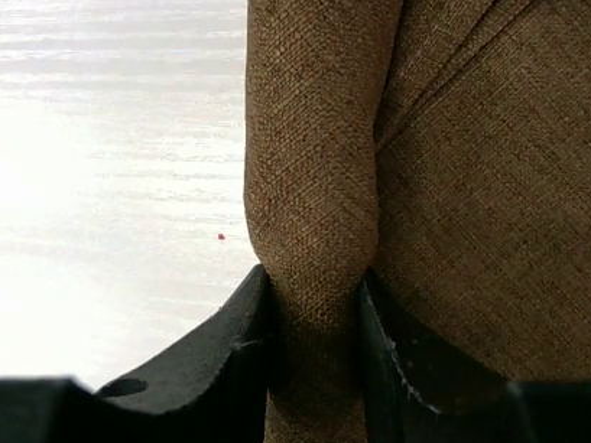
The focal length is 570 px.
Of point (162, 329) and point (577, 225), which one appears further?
point (162, 329)

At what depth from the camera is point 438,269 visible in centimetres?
14.4

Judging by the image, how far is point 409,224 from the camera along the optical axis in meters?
0.143

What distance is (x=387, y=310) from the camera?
0.115 meters

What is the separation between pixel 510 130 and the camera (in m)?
0.132

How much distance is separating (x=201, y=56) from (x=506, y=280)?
10.0cm

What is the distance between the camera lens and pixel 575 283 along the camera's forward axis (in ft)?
0.444

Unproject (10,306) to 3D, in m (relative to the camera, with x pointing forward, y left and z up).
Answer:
(0.192, 0.095, -0.028)

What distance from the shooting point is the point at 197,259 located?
16.7 centimetres

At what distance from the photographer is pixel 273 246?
130 millimetres

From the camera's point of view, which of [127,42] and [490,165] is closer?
[490,165]

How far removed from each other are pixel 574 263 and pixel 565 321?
0.015m

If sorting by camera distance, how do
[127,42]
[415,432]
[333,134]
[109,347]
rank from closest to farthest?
[415,432] < [333,134] < [127,42] < [109,347]

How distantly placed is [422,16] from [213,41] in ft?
0.187

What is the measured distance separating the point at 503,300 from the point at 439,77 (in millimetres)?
58

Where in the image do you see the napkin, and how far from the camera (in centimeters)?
(583, 150), 12.8 centimeters

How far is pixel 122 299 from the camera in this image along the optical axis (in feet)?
0.585

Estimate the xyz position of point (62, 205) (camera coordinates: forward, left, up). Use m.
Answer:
(0.178, 0.072, 0.005)
